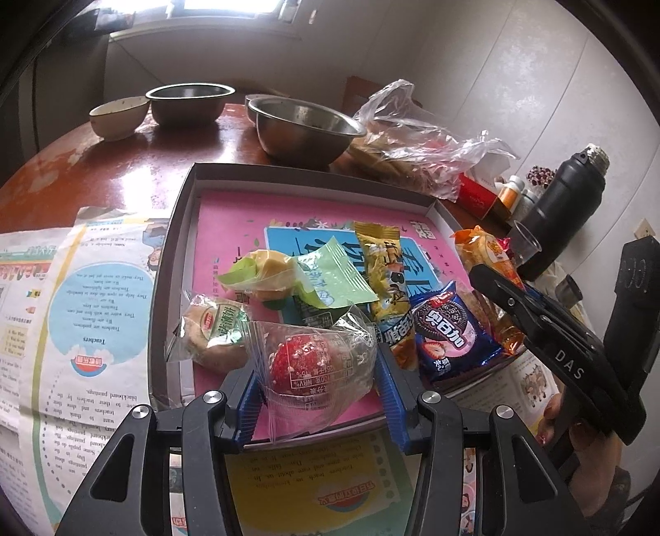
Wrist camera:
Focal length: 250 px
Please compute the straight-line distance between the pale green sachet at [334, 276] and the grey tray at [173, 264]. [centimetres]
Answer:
10.3
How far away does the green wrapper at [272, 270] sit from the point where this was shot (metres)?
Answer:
0.146
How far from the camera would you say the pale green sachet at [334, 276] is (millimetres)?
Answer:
153
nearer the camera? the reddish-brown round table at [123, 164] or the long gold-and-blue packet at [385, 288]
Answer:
long gold-and-blue packet
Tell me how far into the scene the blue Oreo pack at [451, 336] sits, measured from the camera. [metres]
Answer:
0.154
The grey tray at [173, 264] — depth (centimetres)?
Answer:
14.2
